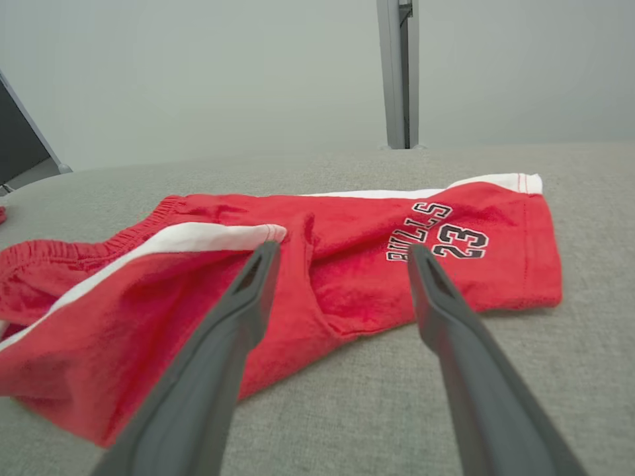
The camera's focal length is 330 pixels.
Say the depth of the point at (526, 336). Use a full sentence. The camera sees the point at (526, 336) at a depth of 5.9 inches.
Say the depth of the point at (575, 437). Use a full sentence. The camera sees the point at (575, 437) at a depth of 4.5 inches.
Say the depth of the garment located at (354, 265). Use a full sentence. The camera sees the garment located at (354, 265) at a depth of 8.0 inches.
Say the depth of the point at (531, 32). Use a full sentence. The camera sees the point at (531, 32) at a depth of 18.5 inches.
